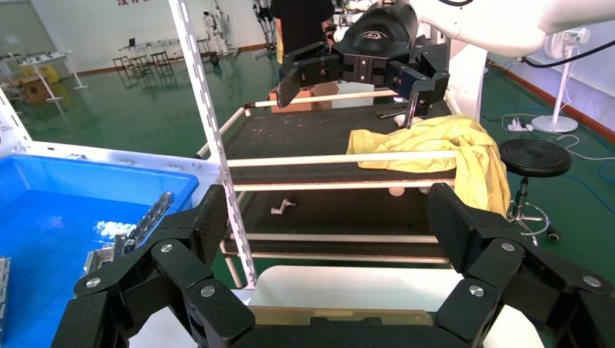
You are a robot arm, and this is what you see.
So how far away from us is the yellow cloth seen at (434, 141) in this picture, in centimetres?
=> Depth: 118.5 centimetres.
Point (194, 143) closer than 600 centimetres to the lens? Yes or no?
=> yes
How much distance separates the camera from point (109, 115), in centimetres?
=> Maybe 411.5 centimetres.
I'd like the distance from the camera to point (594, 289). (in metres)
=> That's 0.087 metres.
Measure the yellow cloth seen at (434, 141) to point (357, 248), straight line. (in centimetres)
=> Estimated: 53.2 centimetres.
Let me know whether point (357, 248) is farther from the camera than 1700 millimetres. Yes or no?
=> no
